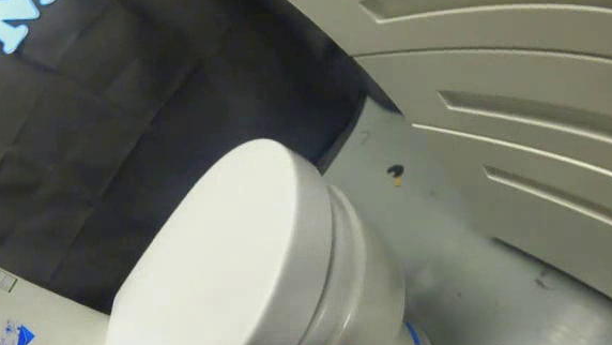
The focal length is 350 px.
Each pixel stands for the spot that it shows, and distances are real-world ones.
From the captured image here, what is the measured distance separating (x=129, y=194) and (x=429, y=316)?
34.47 inches

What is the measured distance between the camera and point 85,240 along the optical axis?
896mm

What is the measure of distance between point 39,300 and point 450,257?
0.73m

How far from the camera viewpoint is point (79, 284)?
892mm

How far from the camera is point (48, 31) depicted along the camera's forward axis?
77.4 centimetres

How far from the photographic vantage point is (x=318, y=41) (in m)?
1.16

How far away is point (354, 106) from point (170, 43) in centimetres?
66.8

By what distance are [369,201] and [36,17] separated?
1.15 m

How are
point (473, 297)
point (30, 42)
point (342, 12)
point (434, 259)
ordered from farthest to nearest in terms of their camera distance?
point (30, 42) → point (434, 259) → point (473, 297) → point (342, 12)

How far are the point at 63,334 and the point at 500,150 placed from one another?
0.64 m

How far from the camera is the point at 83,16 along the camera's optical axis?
815 millimetres

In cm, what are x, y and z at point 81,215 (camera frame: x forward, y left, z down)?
(88.7, 66.5, 13.1)

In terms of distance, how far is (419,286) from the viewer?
1.960 feet

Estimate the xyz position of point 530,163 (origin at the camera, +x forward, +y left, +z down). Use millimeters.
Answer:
(276, -209, -19)

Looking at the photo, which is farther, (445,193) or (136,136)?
(136,136)

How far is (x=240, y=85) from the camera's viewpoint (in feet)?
3.46

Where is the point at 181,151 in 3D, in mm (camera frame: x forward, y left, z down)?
(999, 366, -79)

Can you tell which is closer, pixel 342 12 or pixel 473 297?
pixel 342 12

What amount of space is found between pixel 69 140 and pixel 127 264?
482 millimetres

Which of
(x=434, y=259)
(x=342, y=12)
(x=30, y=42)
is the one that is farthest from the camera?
(x=30, y=42)

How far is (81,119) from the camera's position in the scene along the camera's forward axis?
0.86 m

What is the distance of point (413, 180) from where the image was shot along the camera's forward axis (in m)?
0.78

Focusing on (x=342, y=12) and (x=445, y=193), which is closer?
(x=342, y=12)
